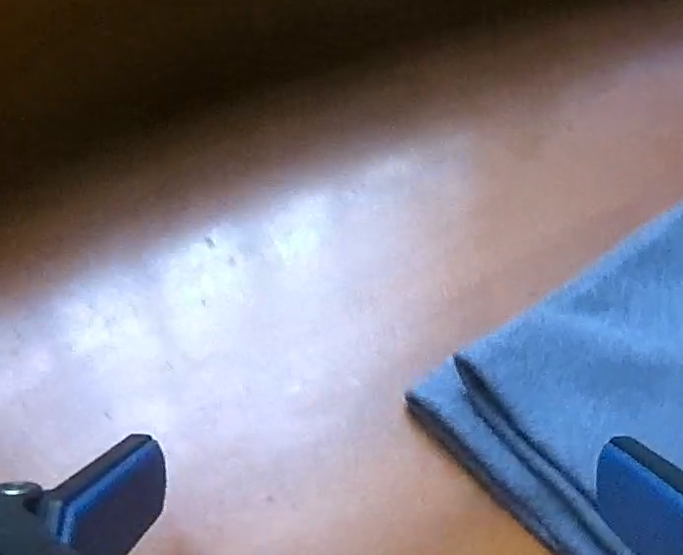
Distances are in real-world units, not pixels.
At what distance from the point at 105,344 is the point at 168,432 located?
0.035 meters

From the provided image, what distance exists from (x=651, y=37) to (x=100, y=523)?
34.0 cm

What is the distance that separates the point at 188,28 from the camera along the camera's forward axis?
0.270 m

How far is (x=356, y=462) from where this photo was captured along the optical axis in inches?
7.39

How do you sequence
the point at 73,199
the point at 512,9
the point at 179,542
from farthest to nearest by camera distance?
the point at 512,9 → the point at 73,199 → the point at 179,542

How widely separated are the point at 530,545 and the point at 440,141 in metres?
0.153

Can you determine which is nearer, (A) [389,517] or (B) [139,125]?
(A) [389,517]

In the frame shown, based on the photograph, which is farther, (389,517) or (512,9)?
(512,9)

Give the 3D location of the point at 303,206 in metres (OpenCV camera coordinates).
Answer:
(-0.013, -0.023, 0.246)

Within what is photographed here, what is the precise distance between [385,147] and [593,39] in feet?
0.455

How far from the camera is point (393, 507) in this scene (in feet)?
0.590

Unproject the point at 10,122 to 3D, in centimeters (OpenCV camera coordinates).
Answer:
(-12.3, -5.6, 25.2)

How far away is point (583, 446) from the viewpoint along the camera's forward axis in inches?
7.34

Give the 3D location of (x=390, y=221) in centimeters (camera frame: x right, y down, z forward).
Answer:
(1.6, -1.8, 24.3)

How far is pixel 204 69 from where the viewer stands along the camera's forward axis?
288mm

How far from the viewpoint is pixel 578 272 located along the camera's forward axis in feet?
0.764

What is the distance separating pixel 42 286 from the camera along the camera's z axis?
0.717 feet

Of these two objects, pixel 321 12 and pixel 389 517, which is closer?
pixel 389 517

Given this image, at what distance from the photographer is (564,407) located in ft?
0.635

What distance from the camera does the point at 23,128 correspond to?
257 millimetres

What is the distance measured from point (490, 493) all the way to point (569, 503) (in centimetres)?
2.1

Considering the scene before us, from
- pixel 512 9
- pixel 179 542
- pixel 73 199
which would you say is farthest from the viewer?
pixel 512 9
